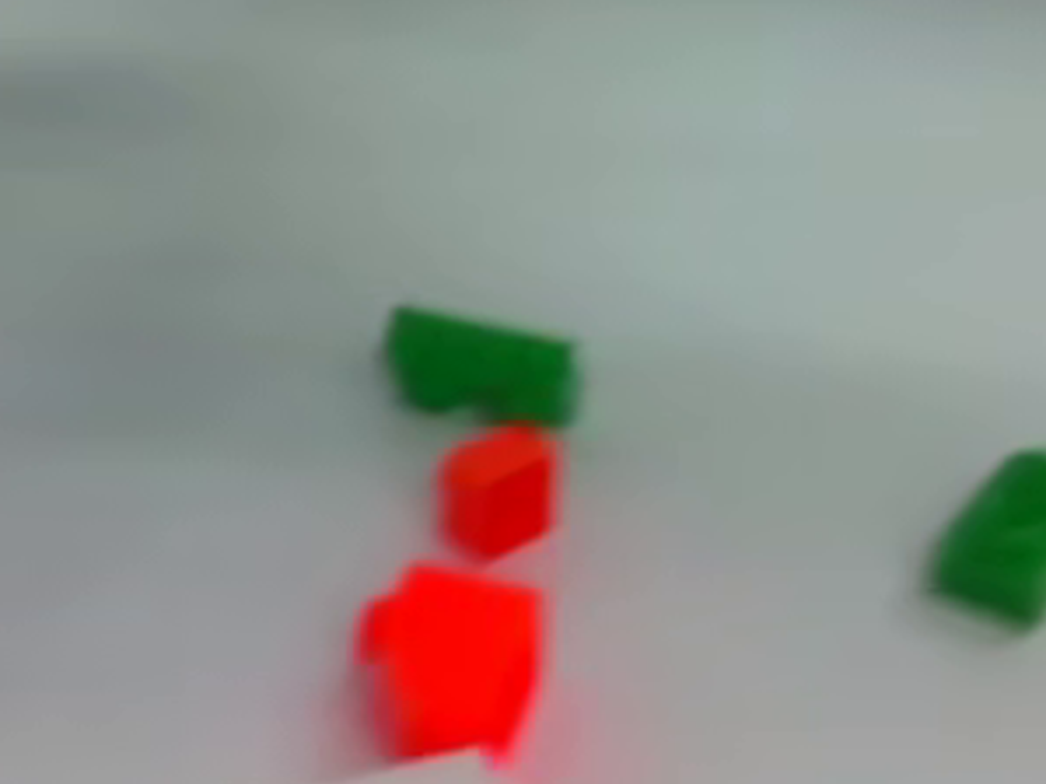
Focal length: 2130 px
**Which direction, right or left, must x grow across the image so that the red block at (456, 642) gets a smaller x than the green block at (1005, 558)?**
right

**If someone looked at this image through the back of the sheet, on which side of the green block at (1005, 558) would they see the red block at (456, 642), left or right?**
right

